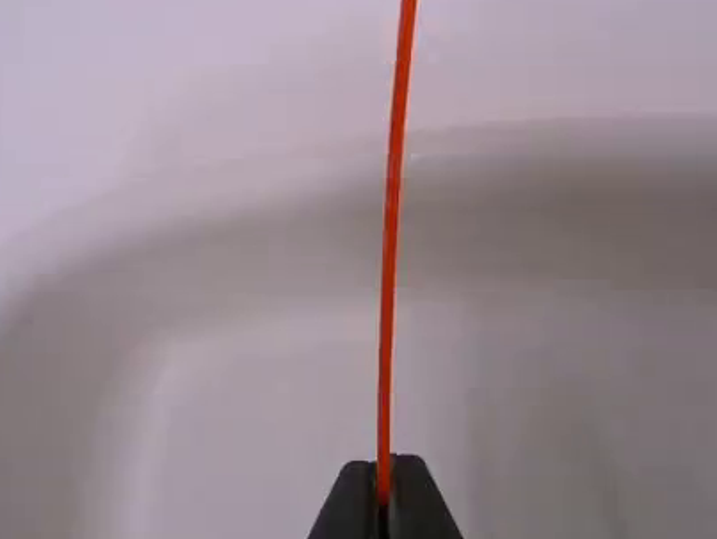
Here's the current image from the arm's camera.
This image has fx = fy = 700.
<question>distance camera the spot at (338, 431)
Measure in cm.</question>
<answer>Approximately 15.3 cm.</answer>
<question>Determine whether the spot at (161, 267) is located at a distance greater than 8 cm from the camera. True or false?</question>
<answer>True.</answer>
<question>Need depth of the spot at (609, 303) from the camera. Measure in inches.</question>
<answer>Maybe 5.5 in.</answer>
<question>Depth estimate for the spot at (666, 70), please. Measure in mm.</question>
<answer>149 mm from the camera.</answer>
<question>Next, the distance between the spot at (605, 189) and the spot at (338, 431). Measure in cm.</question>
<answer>Just about 7.6 cm.</answer>
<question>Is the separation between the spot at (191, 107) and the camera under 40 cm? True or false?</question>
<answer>True.</answer>
